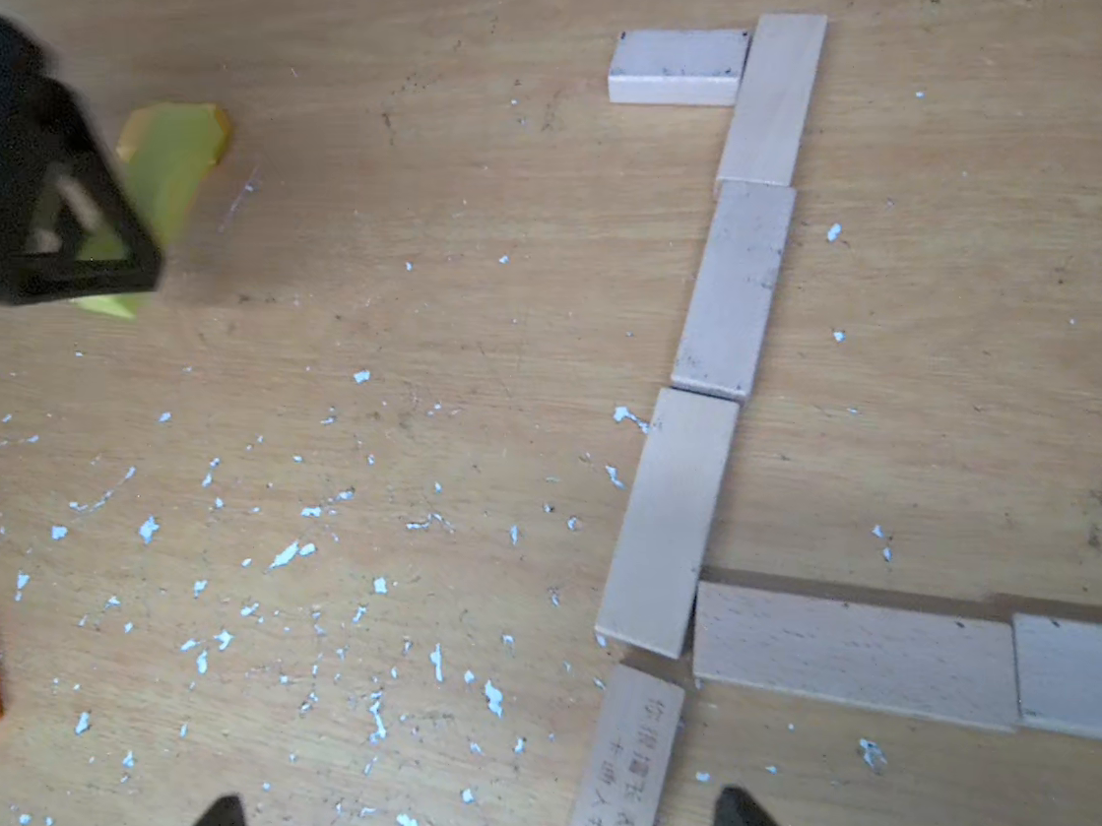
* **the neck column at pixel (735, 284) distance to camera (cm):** 26
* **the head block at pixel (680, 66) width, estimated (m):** 0.03
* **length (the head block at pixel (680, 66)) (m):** 0.06
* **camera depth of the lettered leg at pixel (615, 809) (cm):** 21
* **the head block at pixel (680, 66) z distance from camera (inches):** 12
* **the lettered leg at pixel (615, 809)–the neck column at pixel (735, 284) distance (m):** 0.19
